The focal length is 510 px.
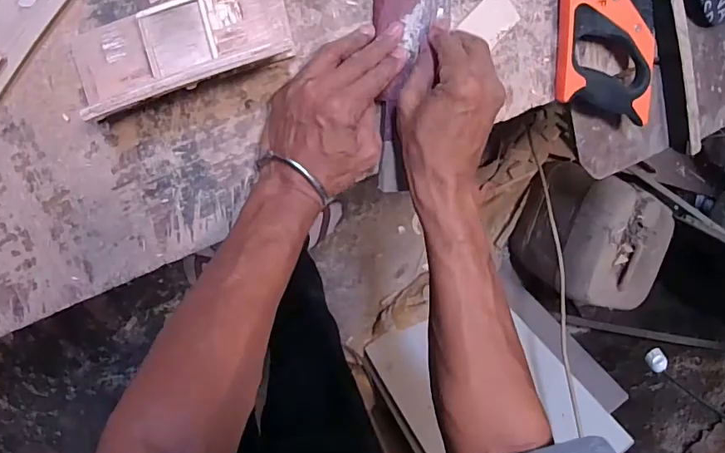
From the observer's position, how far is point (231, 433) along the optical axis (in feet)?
0.913

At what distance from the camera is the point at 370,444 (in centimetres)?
60.6

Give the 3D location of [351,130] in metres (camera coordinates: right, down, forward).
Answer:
(-0.009, -0.071, 0.375)

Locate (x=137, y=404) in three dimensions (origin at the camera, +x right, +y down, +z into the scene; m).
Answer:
(-0.117, 0.095, 0.238)

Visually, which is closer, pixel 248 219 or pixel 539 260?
pixel 248 219

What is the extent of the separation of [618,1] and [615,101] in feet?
0.346

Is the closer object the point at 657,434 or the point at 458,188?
the point at 458,188

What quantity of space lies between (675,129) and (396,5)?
0.376 m

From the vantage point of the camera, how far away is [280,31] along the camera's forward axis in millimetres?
381

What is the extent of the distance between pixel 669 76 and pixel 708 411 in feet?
3.140

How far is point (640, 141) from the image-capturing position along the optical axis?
21.16 inches

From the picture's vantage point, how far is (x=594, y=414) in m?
0.923

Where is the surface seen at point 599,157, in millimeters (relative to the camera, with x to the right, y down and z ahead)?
(271, -75, 536)

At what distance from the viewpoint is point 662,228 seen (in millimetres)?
1041

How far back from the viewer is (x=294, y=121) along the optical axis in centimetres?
37.5

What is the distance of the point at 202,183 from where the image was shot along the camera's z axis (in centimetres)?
41.5

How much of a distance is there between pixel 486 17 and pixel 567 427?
0.872 meters

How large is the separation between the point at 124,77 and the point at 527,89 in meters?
0.367

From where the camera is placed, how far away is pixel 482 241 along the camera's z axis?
37.8 centimetres

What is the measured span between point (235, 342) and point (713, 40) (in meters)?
0.621
